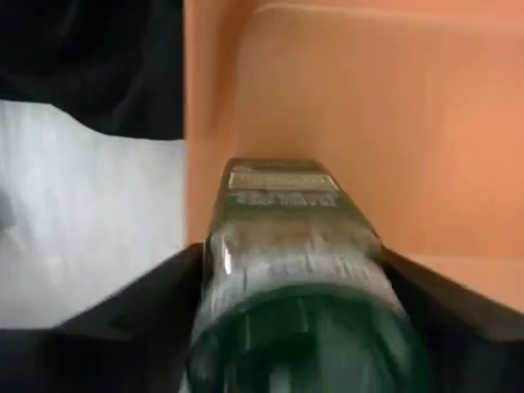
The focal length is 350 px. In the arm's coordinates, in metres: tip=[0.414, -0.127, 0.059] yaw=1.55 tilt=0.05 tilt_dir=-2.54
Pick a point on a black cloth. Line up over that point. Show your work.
Black cloth: pixel (81, 55)
Going straight down, the gripper lands at: (287, 261)
Offset right in the image ≈ -0.073 m
Offset up in the image ≈ 0.062 m
Image right, in the arm's axes = (cos(yaw), sin(yaw)) = (cos(1.55), sin(1.55)) = (0.021, 1.000)
Image up, in the arm's axes = (-sin(yaw), cos(yaw)) = (-1.000, 0.021)
Move = offset right * image right + offset up * image up = -0.073 * (0.021, 1.000) + 0.062 * (-1.000, 0.021) = (-0.064, -0.072) m
Target = tip + move = (0.414, -0.127) + (-0.064, -0.072) = (0.350, -0.199) m
Distance to move = sqrt((-0.064)^2 + (-0.072)^2) = 0.096 m
Lined up to begin with (within 0.02 m)? 0.096 >= 0.02, so no
